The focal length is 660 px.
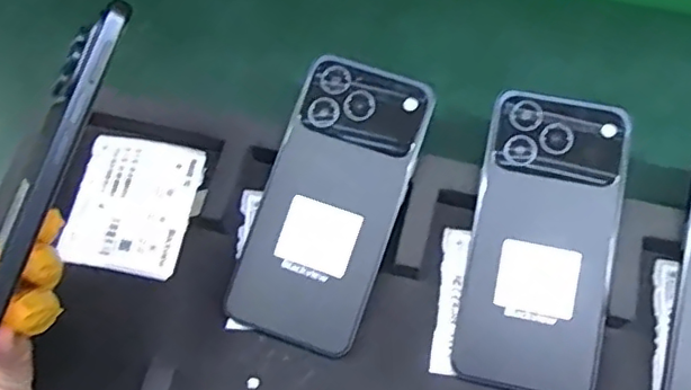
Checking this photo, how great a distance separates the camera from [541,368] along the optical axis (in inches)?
13.79

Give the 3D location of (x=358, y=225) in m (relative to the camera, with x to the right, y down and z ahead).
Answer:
(0.007, 0.017, 0.369)

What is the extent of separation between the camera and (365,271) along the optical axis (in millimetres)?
366

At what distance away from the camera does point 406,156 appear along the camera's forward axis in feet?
1.226

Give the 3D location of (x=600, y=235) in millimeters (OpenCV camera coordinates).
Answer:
(139, 22, 357)

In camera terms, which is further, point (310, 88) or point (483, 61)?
point (483, 61)

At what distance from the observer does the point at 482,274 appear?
361 mm

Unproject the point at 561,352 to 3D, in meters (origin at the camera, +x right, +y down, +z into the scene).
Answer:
(0.115, 0.084, 0.350)

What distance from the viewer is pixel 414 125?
0.376m

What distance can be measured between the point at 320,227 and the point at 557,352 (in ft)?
0.475

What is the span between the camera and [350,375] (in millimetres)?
357

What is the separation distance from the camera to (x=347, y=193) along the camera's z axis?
37.3 cm

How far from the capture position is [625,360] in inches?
14.34

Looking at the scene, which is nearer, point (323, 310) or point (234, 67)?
point (323, 310)

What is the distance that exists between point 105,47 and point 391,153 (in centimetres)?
16.6

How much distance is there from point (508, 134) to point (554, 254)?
0.071 metres

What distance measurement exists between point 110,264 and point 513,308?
0.231 meters

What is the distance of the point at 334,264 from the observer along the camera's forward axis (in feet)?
1.205

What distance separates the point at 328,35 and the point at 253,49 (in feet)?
0.168

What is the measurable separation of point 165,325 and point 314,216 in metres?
0.105

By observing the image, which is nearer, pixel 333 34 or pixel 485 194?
pixel 485 194
